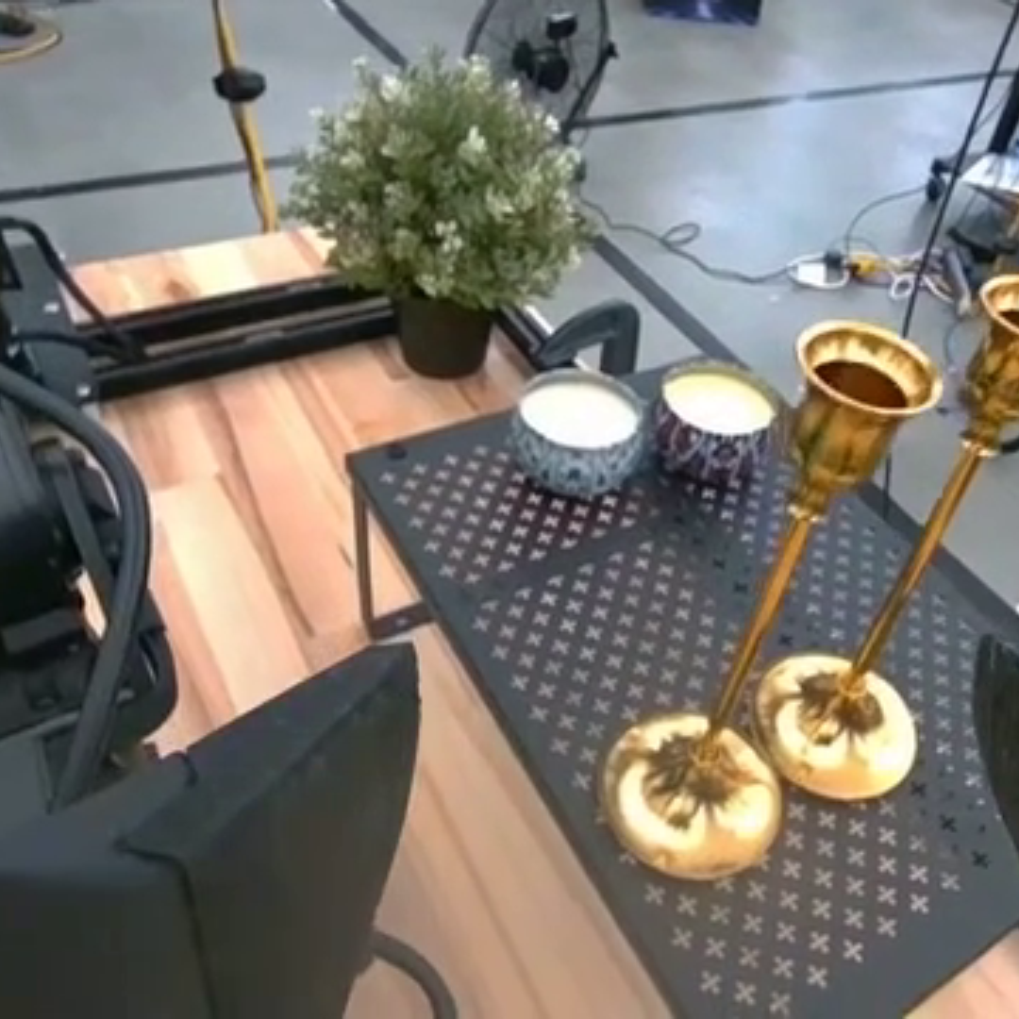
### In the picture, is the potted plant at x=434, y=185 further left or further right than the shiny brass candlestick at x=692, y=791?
left

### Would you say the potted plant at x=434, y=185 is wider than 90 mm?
yes

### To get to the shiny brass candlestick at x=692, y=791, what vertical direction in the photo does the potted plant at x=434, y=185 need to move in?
down

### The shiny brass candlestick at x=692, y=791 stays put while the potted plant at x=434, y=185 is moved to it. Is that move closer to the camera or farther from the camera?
closer

